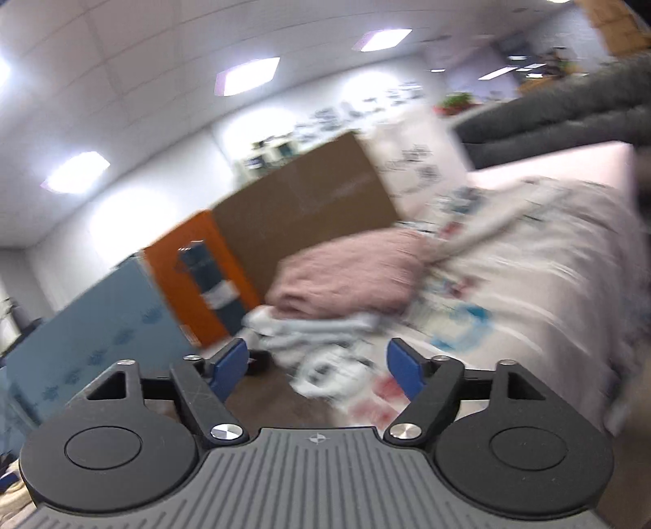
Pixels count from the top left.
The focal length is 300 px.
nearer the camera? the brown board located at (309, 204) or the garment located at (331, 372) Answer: Should be the garment.
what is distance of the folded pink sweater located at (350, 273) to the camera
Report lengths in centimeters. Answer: The depth is 40 centimeters.
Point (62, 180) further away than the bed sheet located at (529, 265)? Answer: yes
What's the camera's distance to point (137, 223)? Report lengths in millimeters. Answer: I'd estimate 3598 millimeters.
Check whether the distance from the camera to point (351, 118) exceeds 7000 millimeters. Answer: no
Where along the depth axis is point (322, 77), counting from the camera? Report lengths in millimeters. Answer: Close to 4226 millimeters.
